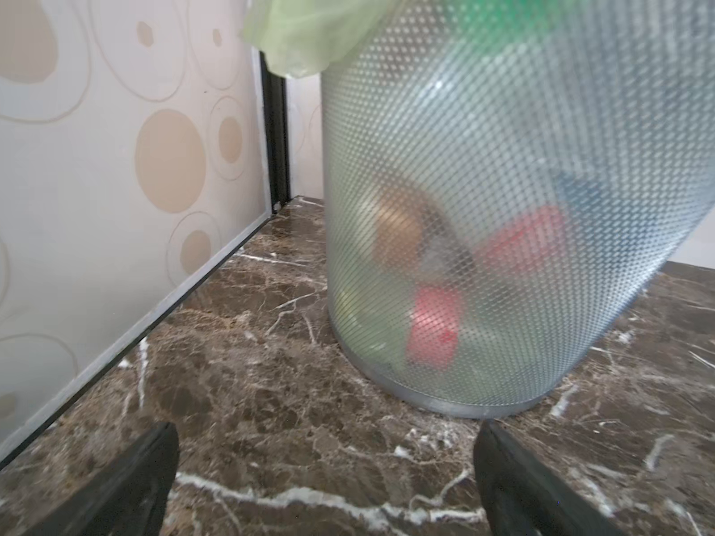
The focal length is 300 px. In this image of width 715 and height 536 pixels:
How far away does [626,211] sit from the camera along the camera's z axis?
5.13 inches

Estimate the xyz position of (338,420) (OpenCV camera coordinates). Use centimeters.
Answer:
(-1.4, 10.1, 21.2)

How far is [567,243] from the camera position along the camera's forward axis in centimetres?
13.8

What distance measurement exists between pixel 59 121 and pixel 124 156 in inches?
2.22

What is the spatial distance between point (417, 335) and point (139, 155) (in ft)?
0.999

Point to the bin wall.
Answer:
(551, 186)

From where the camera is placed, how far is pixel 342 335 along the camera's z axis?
24.9cm

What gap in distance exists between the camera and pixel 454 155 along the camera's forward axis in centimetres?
13.2

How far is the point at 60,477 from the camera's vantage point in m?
0.161

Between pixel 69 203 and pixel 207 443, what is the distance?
213 mm

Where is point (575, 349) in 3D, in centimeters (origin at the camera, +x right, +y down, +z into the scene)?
(13.1, 4.7, 19.8)

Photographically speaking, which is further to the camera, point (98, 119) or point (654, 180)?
point (98, 119)

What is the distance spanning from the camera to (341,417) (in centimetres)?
21.3

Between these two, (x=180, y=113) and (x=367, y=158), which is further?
(x=180, y=113)

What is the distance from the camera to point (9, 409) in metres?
0.205

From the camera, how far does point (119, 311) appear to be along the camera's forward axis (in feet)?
0.937

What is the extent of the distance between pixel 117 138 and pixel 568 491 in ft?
1.178

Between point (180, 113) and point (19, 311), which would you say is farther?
point (180, 113)
